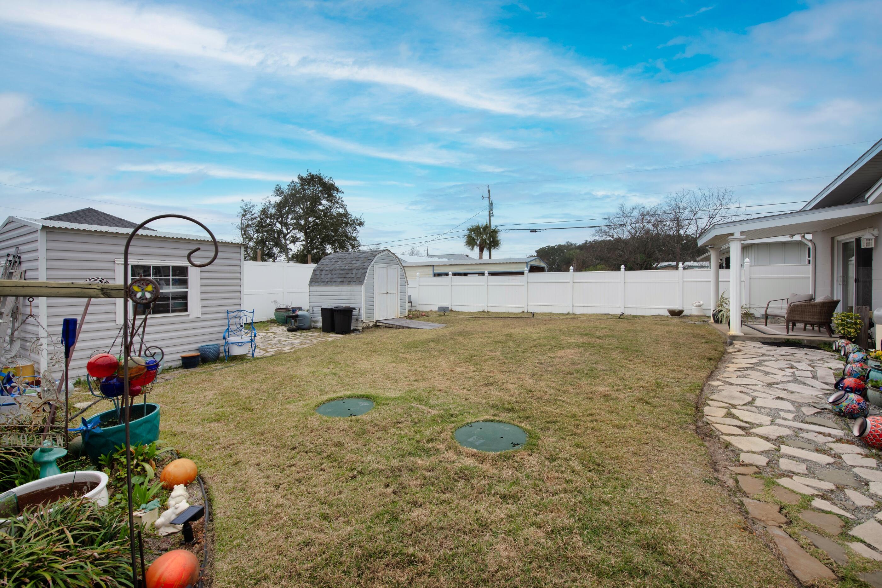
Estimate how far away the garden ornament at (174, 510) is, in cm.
193.0
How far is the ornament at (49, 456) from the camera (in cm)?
221.2
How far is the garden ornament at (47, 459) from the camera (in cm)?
221.2
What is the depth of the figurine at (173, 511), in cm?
193.0
